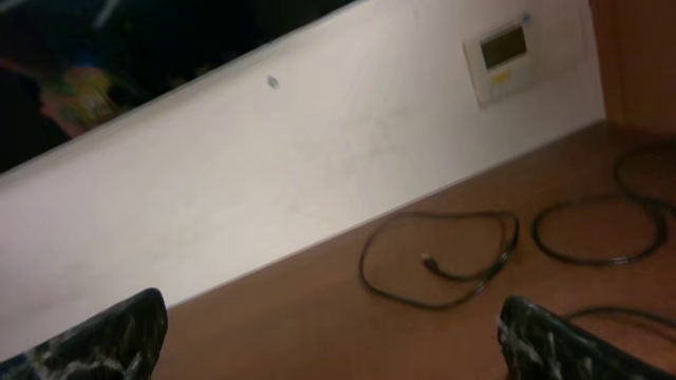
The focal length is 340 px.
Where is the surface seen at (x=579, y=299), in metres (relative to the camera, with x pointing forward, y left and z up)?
(0.385, -0.277, -0.126)

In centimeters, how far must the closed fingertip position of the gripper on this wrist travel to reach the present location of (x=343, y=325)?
43.5

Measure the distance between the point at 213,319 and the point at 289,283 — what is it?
0.525 feet

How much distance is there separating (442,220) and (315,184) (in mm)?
251

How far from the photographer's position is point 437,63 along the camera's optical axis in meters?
0.62

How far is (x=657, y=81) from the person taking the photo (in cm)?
56.6

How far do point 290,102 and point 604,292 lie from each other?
52.8cm

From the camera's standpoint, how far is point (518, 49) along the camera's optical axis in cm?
62.0

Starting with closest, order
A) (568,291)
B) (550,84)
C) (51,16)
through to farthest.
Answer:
(568,291)
(51,16)
(550,84)

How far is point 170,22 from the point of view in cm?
56.5

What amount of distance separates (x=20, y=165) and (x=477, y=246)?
0.81m

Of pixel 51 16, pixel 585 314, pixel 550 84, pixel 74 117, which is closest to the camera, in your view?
pixel 585 314

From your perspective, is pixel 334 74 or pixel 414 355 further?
pixel 334 74

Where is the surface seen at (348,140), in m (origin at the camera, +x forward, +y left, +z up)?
(0.660, -0.025, 0.092)

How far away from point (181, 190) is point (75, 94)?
0.780 feet

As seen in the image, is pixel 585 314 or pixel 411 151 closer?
pixel 585 314

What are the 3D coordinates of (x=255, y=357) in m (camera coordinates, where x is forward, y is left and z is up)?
(0.516, 0.121, -0.255)

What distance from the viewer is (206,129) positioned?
0.62 meters

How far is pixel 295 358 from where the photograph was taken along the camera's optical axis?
18.95 inches

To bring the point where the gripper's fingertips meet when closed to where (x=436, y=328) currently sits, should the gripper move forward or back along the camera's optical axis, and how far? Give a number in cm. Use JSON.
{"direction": "forward", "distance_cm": 33.5}

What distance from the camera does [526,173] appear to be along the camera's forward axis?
2.102ft

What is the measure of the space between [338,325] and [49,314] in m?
0.67

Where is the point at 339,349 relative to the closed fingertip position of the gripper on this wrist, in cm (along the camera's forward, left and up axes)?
(36.8, -0.6, -18.4)

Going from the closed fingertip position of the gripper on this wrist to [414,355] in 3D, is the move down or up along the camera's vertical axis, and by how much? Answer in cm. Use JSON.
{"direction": "down", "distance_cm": 16.6}

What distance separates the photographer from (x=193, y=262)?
0.72 metres

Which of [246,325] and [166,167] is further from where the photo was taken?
[166,167]

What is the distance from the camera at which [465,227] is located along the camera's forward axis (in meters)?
0.58
